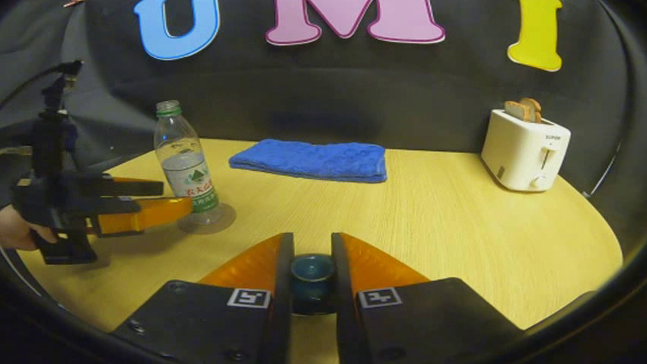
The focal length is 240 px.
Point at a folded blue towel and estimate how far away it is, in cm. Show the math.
Location: (310, 161)
Endpoints: (233, 156), (385, 164)
Size in pixels = √((385 − 233)² + (164 − 156)²) = 152 px
Physical size ≈ 32.9 cm
Distance from the camera = focal length × physical size / size in pixels = 240 × 32.9 / 152 = 51.9 cm
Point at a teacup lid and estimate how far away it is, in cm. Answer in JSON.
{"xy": [312, 275], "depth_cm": 10.2}
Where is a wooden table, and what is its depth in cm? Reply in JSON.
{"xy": [431, 226], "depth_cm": 30.8}
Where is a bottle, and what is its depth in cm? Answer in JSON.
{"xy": [186, 164], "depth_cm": 27.3}
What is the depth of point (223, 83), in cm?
59.1
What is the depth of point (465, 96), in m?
0.468
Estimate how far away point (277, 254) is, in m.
0.112
